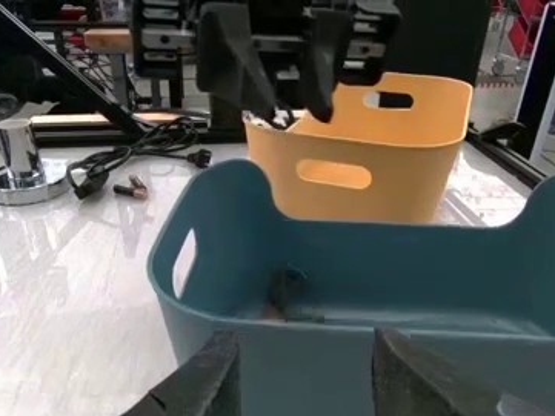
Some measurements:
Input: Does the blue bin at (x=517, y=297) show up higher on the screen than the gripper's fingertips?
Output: yes
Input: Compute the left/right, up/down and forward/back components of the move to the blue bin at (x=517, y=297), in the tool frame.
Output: 0.171 meters to the right, 0.084 meters down, 0.234 meters forward
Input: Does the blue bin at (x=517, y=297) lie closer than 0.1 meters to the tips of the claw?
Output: no
